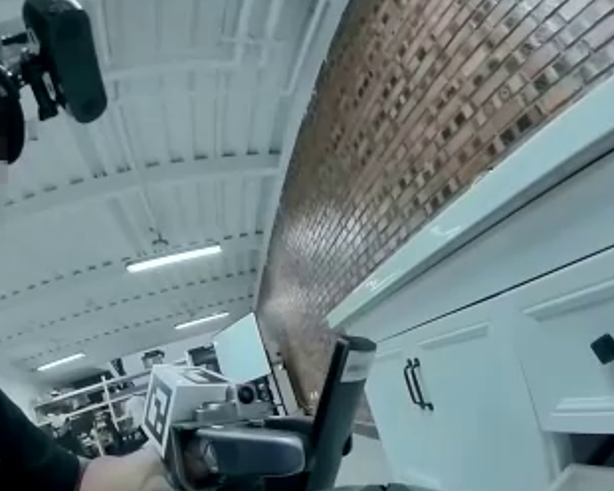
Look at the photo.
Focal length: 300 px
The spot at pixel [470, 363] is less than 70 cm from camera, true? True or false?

true

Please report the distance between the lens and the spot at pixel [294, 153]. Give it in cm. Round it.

286 cm

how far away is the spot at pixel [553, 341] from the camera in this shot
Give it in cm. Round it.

28 cm

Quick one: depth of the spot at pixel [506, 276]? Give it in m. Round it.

0.36 m

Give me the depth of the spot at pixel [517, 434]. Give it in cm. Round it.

32 cm

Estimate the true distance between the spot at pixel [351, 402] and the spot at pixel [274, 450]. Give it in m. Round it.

0.06 m

